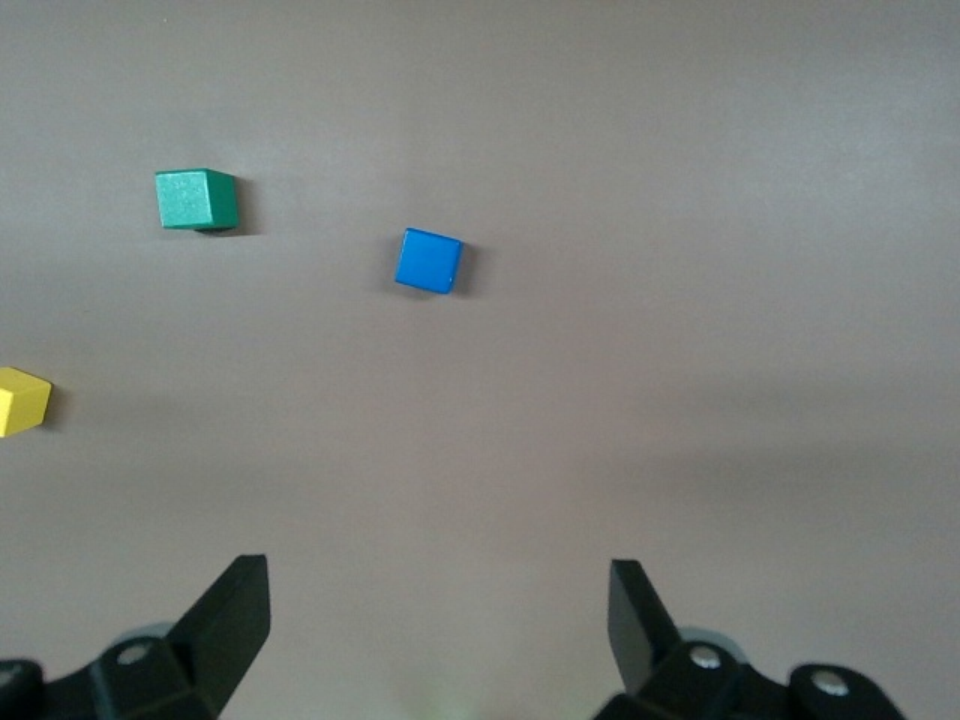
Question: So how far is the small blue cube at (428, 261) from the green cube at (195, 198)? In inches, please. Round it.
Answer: 9

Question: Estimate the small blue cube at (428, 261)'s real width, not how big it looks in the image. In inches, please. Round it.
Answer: 2

